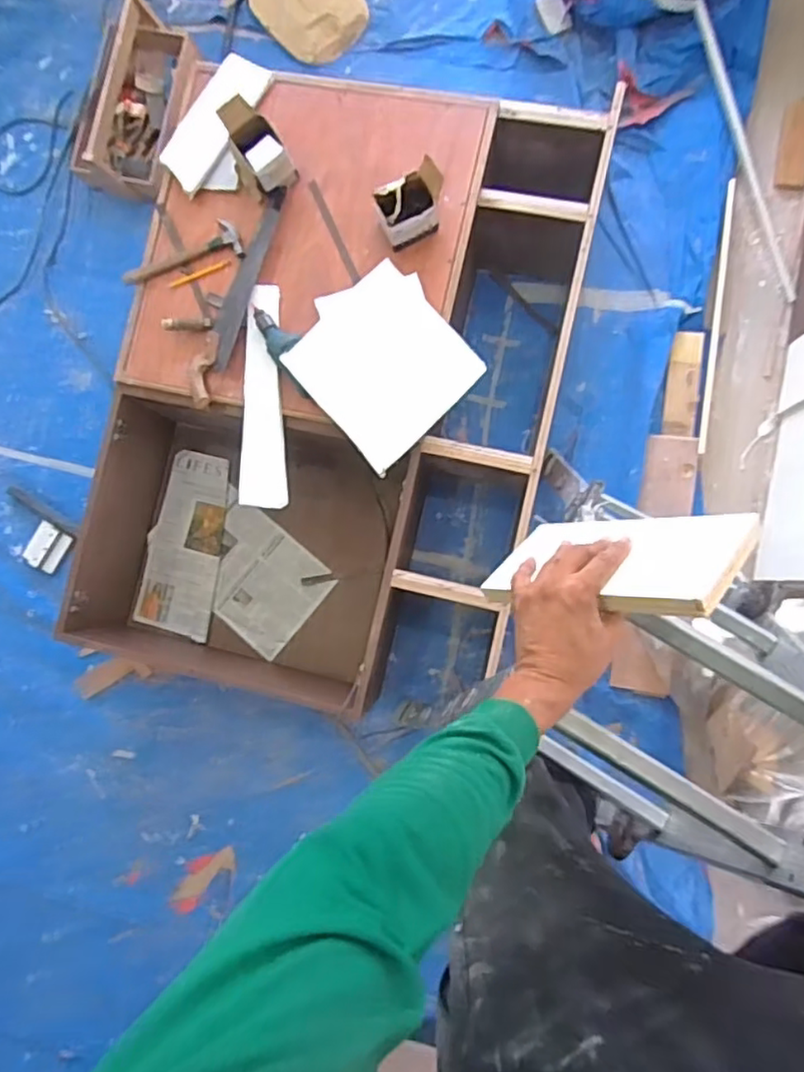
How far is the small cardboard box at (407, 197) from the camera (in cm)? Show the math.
Endpoints: (377, 212), (443, 177)
Actual size ≈ 16.9 cm
Size in pixels = √((443 − 377)² + (212 − 177)²) = 75 px
Focal length ≈ 640 px
Distance from the camera = focal length × actual size / size in pixels = 640 × 16.9 / 75 = 144.2 cm
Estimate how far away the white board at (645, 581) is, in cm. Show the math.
Endpoints: (488, 577), (744, 565)
Actual size ≈ 25.0 cm
Size in pixels = √((744 − 488)² + (577 − 565)²) = 256 px
Distance from the camera = focal length × actual size / size in pixels = 640 × 25.0 / 256 = 62.5 cm
